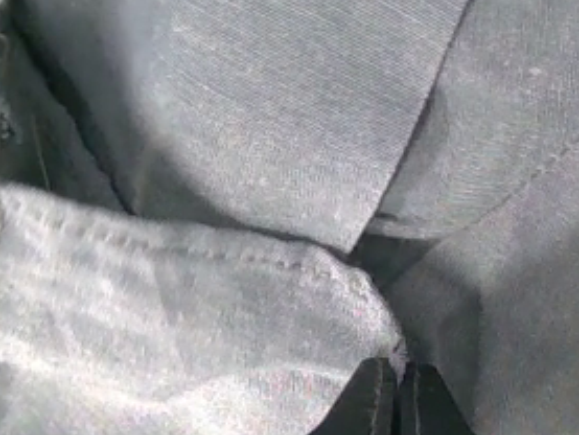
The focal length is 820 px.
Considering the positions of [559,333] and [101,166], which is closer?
[559,333]

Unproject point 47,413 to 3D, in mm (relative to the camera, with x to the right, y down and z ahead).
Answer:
(-56, 46, 200)

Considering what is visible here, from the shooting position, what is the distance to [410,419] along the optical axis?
4.27 inches

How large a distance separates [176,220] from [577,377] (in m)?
0.074

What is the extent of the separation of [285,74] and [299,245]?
2.9cm

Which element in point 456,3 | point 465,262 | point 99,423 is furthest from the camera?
point 99,423

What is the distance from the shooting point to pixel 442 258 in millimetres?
139

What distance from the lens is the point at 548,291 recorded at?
12.8 cm

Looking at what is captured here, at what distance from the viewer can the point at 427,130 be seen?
126 mm

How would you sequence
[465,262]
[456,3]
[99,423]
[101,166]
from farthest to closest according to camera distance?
[99,423], [101,166], [465,262], [456,3]

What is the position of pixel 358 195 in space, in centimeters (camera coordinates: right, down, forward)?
(1.1, -0.3, 12.9)

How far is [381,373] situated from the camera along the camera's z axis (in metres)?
0.130

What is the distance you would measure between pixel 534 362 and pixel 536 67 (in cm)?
5.2

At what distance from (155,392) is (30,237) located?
0.117ft

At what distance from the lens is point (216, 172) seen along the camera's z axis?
13.7 cm

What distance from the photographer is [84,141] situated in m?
0.167

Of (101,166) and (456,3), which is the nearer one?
(456,3)

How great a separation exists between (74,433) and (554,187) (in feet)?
0.425

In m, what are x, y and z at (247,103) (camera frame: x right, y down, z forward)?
(-0.006, -0.017, 0.129)

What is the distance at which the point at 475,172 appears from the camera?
4.96 inches

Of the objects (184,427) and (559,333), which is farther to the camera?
(184,427)

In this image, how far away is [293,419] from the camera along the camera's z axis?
155mm
